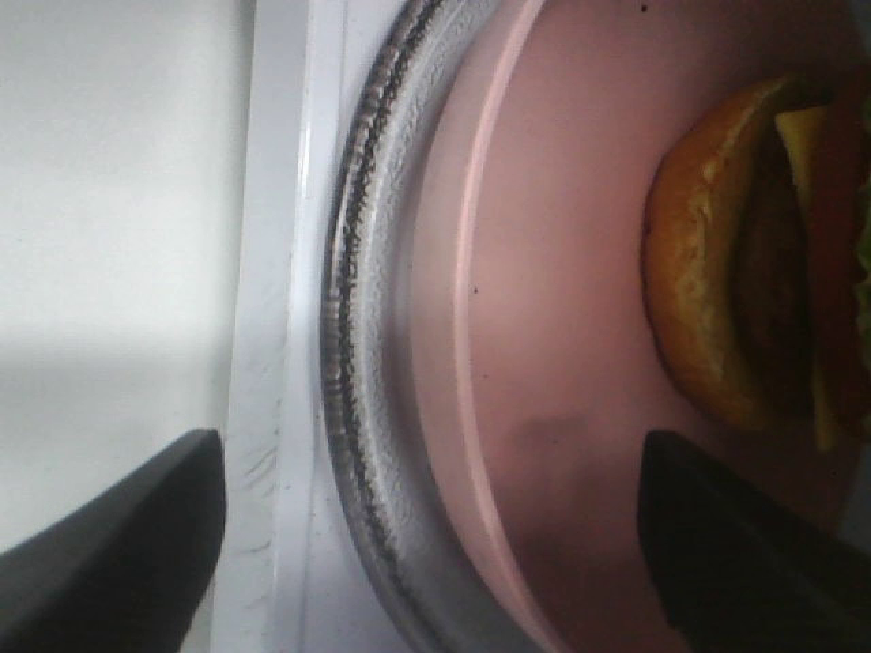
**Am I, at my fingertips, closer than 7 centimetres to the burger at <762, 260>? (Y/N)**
N

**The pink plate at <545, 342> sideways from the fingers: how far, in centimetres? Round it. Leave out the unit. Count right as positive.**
+3

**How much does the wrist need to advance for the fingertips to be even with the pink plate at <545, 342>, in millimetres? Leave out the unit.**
59

